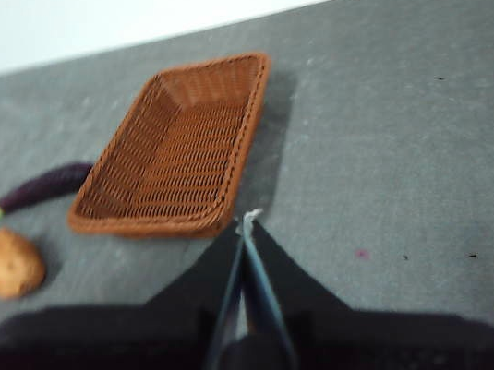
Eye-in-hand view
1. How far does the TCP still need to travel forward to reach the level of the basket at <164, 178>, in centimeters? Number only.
35.2
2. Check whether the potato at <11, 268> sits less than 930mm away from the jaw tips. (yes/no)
yes
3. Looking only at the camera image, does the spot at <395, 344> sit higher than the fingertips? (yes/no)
no
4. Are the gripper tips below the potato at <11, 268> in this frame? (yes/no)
no
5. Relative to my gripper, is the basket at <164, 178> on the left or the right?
left
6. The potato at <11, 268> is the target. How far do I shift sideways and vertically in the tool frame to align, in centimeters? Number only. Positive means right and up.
[-25.0, -20.6]
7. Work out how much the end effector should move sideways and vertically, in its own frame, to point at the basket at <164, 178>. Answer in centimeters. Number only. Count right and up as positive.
[-10.4, -15.1]
